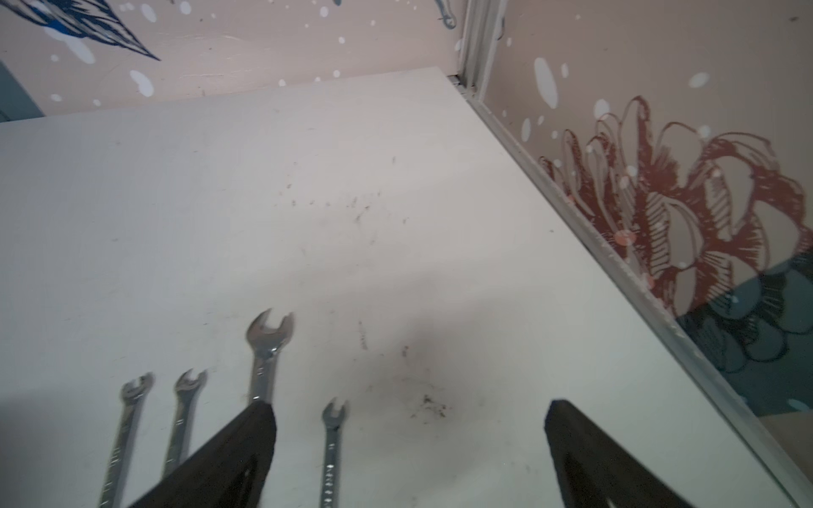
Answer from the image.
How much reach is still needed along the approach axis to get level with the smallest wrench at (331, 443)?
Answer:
4.6cm.
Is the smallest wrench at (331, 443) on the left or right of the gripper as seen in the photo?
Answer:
Left.
